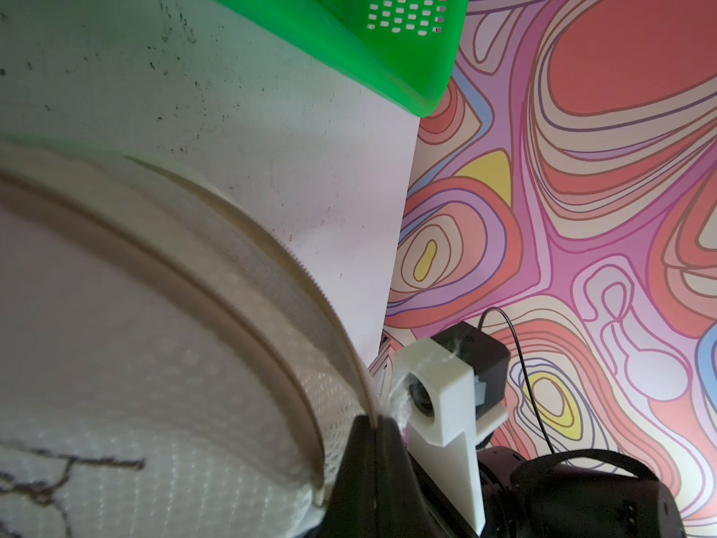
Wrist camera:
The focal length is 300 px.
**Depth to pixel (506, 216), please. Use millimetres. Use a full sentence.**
Looking through the camera, pixel (506, 216) is about 544 mm away.

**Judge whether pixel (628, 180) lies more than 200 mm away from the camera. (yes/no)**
Yes.

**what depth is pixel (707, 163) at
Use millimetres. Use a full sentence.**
Pixel (707, 163) has a depth from the camera of 396 mm.

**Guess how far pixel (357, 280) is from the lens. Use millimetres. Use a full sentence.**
The scene depth at pixel (357, 280) is 465 mm.

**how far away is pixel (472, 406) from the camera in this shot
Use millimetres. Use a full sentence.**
As far as I can tell, pixel (472, 406) is 128 mm from the camera.

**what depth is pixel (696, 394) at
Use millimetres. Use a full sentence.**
From the viewpoint of this photo, pixel (696, 394) is 464 mm away.

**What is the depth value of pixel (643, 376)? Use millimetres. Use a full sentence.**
Looking through the camera, pixel (643, 376) is about 495 mm away.

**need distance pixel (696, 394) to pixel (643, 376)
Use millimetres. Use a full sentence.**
The real-world distance between pixel (696, 394) and pixel (643, 376) is approximately 70 mm.

